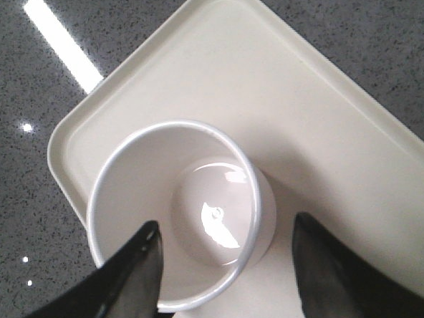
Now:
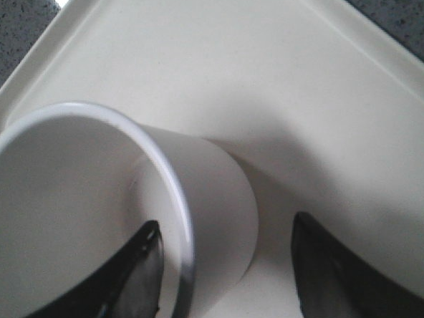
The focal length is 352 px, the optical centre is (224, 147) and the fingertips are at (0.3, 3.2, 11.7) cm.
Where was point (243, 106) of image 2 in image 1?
[266, 134]
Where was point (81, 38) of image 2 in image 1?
[138, 79]
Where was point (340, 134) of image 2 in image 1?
[334, 156]
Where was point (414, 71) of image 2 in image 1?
[384, 117]
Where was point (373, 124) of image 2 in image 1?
[357, 151]
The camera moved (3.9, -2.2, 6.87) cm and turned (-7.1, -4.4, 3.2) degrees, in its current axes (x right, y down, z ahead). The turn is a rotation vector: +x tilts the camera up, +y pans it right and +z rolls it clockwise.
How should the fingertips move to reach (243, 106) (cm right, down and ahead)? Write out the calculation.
Match in image 1: (266, 134)
Lens distortion: small
Corrected for the turn = (266, 134) rotated by (7.1, 4.4, -3.2) degrees = (292, 86)
Shift in x = 292 - 243 = 49 px
Pixels from centre = 292 - 224 = 68 px
Depth = (focal length · move right - pixels from centre · move ahead) / shift = (352 · 3.9 - 68 · 6.87) / 49 = (1372.8 - 467.16) / 49 = 905.64 / 49 = 18.5 cm
Right of the camera = (x - centre x) · depth / focal length = (243 - 224) · 18.5 / 352 = 1.0 cm
Down from the camera = (y - centre y) · depth / focal length = (106 - 147) · 18.5 / 352 = -2.2 cm
Offset = (right, down, depth) - fingertips = (1.0, -2.2, 18.5) - (0.3, 3.2, 11.7) = (0.7, -5.4, 6.8) cm
Is that point where the fingertips would close? no
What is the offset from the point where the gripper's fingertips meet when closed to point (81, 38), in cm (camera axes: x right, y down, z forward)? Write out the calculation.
Match in image 1: (138, 79)
Lens distortion: small
Corrected for the turn = (138, 79) rotated by (7.1, 4.4, -3.2) degrees = (159, 38)
Shift in x = 159 - 81 = 78 px
Pixels from centre = 159 - 224 = -65 px
Depth = (focal length · move right - pixels from centre · move ahead) / shift = (352 · 3.9 - (-65) · 6.87) / 78 = (1372.8 - (-446.55)) / 78 = 1819.35 / 78 = 23.3 cm
Right of the camera = (x - centre x) · depth / focal length = (81 - 224) · 23.3 / 352 = -9.5 cm
Down from the camera = (y - centre y) · depth / focal length = (38 - 147) · 23.3 / 352 = -7.2 cm
Offset = (right, down, depth) - fingertips = (-9.5, -7.2, 23.3) - (0.3, 3.2, 11.7) = (-9.8, -10.4, 11.6) cm
Is that point where the fingertips would close? no
